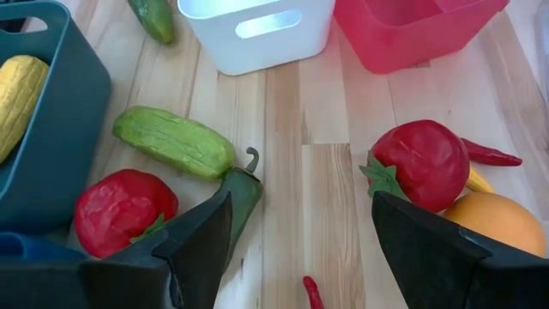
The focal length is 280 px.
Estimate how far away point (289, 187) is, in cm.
24.2
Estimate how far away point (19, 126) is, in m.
0.275
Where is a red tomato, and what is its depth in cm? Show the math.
Location: (425, 163)
Edge pixels: (400, 126), (456, 197)
Span in pixels = sqrt((456 - 400)^2 + (197 - 126)^2) = 90 px
Real span: about 5.9 cm
Depth = focal length * real span / span in pixels = 280 * 5.9 / 90 = 18.4 cm
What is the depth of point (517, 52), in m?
0.272
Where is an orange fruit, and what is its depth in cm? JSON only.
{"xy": [502, 219], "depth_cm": 17.0}
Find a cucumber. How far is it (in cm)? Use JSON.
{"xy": [171, 142], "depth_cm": 22.5}
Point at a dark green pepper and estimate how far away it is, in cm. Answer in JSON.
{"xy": [238, 197], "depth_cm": 21.0}
